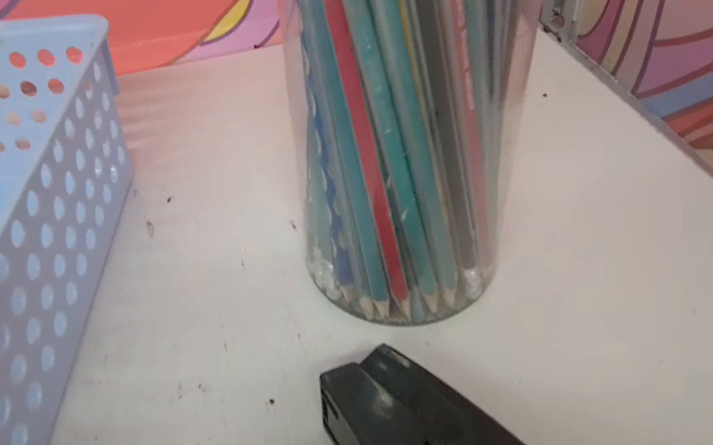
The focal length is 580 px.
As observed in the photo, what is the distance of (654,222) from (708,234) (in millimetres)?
21

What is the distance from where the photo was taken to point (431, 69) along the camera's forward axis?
17.0 centimetres

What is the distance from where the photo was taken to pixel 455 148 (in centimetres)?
19.2

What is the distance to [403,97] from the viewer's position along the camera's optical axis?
176 millimetres

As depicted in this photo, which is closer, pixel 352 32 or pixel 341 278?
pixel 352 32

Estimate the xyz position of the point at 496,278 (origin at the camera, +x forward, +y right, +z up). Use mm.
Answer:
(262, 59, -22)

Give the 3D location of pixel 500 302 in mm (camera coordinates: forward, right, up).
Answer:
(252, 59, -31)

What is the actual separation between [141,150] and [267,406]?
182mm

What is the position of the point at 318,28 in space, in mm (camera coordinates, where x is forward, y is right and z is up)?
(170, -12, 54)

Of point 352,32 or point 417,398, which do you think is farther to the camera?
point 417,398

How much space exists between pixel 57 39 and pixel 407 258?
19.8cm

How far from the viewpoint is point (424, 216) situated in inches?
8.17

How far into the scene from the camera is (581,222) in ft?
0.926

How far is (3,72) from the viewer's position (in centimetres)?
27.5

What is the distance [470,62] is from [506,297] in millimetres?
113

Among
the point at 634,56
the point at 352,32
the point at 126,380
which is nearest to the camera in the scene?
the point at 352,32

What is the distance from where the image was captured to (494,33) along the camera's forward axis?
172 mm

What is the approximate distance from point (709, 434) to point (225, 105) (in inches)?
11.33

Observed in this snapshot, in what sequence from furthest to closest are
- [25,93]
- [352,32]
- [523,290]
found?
[25,93], [523,290], [352,32]

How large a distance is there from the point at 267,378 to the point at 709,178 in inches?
9.01

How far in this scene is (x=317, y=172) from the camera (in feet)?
0.686

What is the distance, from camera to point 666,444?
21.0cm
